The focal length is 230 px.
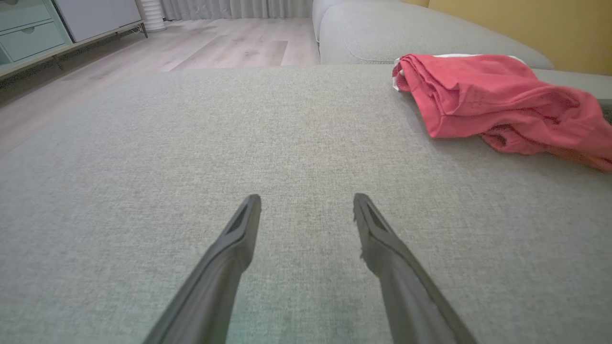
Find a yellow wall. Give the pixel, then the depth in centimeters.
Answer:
(526, 24), 67.7 centimeters

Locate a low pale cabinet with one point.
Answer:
[28, 33]

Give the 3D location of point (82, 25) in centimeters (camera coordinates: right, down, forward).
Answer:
(-164.1, -115.9, 159.2)

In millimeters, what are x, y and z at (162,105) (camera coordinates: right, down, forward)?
(-168, -90, 267)

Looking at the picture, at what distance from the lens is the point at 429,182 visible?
0.545ft

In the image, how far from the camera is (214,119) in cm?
23.3

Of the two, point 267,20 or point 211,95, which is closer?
point 211,95

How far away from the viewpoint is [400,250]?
0.07 meters

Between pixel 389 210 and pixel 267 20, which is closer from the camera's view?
pixel 389 210

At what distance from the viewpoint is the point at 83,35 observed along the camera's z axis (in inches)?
63.72

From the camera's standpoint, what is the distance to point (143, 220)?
151mm

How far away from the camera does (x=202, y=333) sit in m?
0.06

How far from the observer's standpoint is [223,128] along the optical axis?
0.724 feet

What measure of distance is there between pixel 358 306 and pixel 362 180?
0.274ft

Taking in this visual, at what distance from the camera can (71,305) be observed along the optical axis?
0.389 feet

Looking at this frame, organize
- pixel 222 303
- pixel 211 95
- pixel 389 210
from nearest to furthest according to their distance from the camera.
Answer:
pixel 222 303 → pixel 389 210 → pixel 211 95

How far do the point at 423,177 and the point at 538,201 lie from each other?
0.08 meters

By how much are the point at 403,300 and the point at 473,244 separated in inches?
3.97

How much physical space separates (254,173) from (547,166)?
0.749 feet
